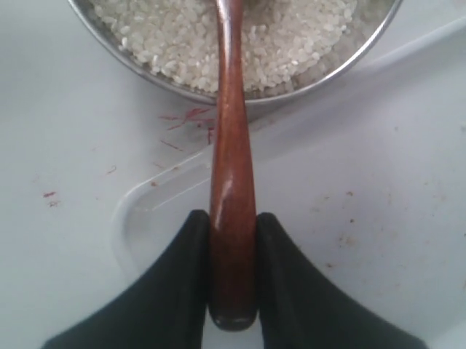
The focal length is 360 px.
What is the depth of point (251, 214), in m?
0.113
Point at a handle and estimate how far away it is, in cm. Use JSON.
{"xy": [231, 305], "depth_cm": 10.8}
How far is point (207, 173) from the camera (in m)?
0.201
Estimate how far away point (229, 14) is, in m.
0.125
